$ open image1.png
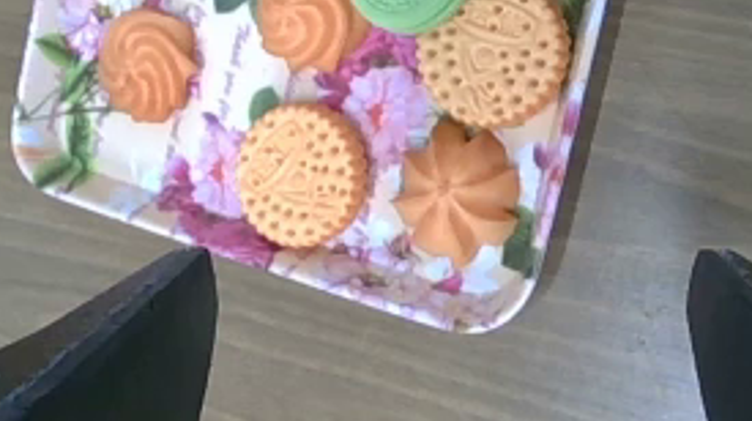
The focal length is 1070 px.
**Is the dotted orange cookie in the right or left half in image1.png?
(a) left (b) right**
b

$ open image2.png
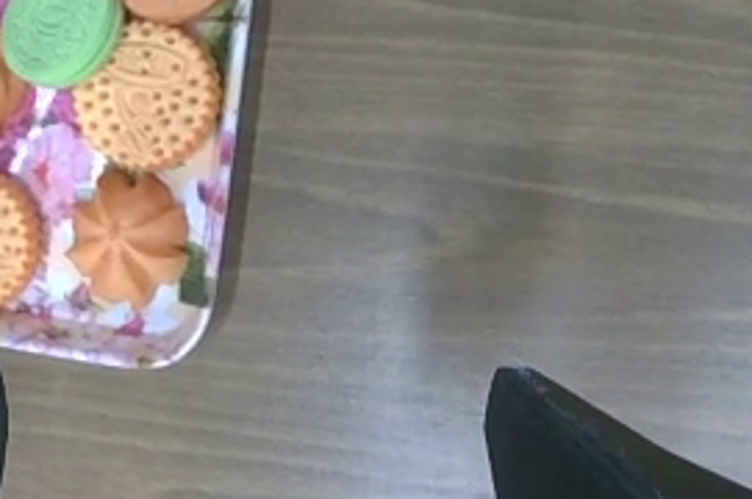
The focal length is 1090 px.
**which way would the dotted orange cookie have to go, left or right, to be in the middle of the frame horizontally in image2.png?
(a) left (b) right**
b

